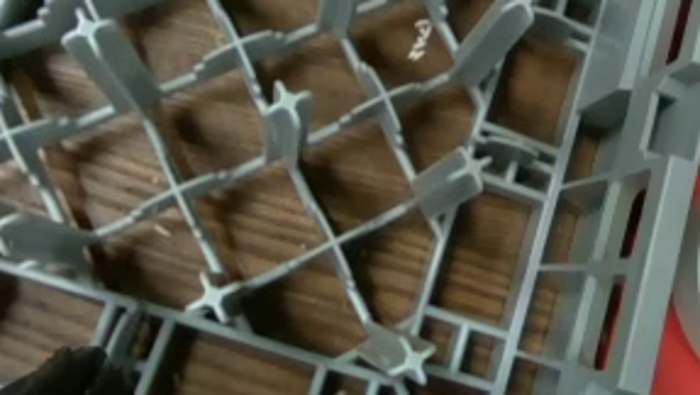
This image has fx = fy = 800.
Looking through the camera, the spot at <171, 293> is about 29.2 cm away.
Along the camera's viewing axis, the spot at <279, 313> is 29.2 cm out.
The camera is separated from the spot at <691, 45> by 22.0 cm.
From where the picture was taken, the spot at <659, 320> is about 20.6 cm away.
